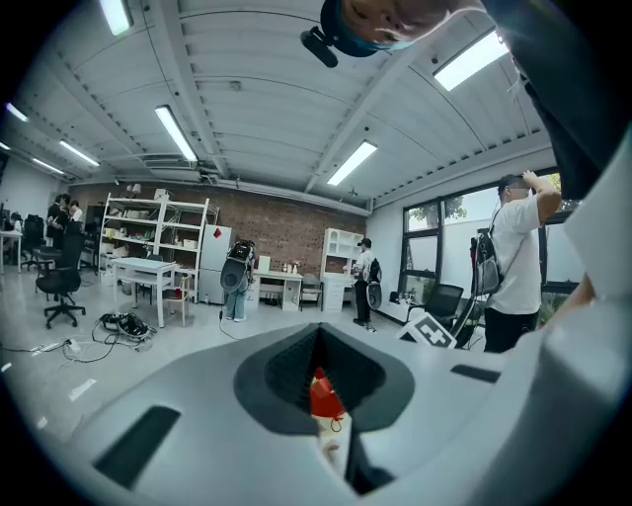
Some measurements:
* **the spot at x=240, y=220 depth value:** 3.0 metres
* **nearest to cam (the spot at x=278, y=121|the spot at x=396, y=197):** the spot at x=278, y=121
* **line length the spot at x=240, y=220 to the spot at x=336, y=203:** 2.2 metres
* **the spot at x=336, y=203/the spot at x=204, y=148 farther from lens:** the spot at x=336, y=203
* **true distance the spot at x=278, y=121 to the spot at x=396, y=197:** 2.7 metres
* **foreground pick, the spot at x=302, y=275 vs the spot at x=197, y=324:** the spot at x=197, y=324
